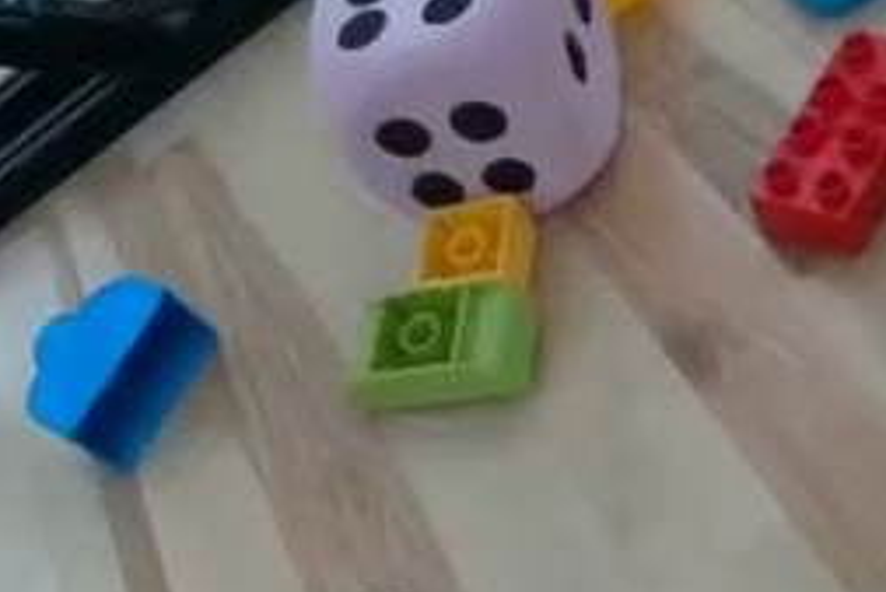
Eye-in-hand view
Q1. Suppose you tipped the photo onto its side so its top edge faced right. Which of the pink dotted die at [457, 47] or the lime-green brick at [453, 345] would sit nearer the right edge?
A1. the pink dotted die

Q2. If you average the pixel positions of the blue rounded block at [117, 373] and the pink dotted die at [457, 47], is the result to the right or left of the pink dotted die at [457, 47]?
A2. left

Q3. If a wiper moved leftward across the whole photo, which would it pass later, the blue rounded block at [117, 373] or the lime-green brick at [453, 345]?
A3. the blue rounded block

